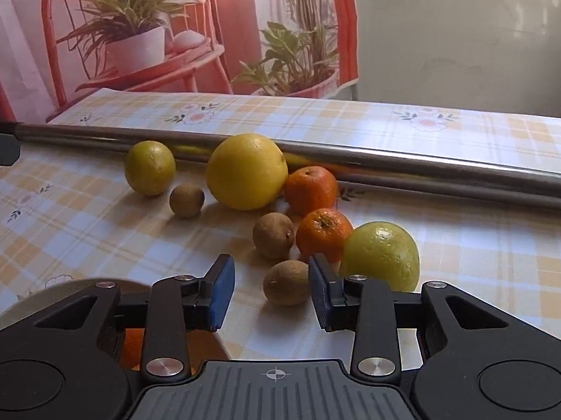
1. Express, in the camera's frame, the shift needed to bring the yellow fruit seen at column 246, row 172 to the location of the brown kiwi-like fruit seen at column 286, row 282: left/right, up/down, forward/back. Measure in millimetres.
26 right, 61 down, 58 back
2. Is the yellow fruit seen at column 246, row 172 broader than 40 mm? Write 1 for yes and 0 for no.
1
